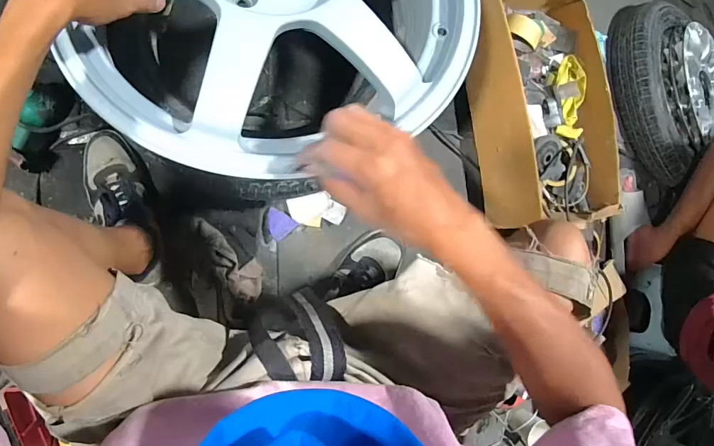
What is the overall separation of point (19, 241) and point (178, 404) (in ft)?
0.628

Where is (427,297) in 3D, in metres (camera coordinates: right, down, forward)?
(0.081, 0.083, 0.486)

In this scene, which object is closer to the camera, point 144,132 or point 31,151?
point 144,132

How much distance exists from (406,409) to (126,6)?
41.4 centimetres

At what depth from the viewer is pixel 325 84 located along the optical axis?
0.776m

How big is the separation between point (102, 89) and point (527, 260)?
460mm

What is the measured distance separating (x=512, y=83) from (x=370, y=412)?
2.180 ft

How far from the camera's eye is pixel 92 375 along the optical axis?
27.9cm

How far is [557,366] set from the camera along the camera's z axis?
331 millimetres

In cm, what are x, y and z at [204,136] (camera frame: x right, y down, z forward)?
(-13.4, -8.0, 37.0)

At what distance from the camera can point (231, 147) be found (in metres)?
0.380

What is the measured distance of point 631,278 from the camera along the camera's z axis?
3.120 feet

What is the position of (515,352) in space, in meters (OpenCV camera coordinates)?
(0.144, 0.110, 0.357)

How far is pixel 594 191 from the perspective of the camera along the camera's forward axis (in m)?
0.844

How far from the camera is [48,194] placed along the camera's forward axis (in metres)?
0.620

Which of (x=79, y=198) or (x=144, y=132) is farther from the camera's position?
(x=79, y=198)

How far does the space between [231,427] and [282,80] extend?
617mm

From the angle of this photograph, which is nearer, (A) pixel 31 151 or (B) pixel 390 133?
(B) pixel 390 133

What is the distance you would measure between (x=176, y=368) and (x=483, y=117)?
686mm

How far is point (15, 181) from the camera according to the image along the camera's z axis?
0.573m

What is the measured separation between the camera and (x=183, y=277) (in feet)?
2.264
